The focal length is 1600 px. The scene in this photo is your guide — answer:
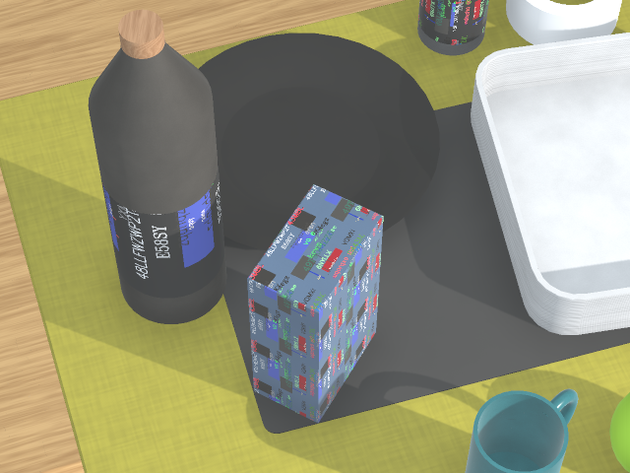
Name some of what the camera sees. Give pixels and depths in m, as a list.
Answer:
- plate (316, 131): 1.409 m
- box (315, 302): 1.120 m

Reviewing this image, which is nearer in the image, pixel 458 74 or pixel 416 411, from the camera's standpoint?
pixel 416 411

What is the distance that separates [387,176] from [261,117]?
129 mm

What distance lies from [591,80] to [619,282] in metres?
0.216

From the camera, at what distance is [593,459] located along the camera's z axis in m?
1.236

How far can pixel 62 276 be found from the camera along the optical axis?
1330mm

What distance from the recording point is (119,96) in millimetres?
1097

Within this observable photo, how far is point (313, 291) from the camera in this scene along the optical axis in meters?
1.125

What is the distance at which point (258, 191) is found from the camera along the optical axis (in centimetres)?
137.2

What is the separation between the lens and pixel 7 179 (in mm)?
1386

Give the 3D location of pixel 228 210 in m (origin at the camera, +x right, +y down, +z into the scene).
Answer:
(-0.073, -0.022, 1.352)

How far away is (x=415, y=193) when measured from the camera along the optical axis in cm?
135.5

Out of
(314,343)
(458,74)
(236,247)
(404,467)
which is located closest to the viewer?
(314,343)

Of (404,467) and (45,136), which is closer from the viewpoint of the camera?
(404,467)

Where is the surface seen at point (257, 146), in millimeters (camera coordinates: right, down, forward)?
(-50, -79, 1400)

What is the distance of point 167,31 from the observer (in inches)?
106.22

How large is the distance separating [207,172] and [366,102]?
11.56 inches

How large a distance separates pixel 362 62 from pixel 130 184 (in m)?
0.361
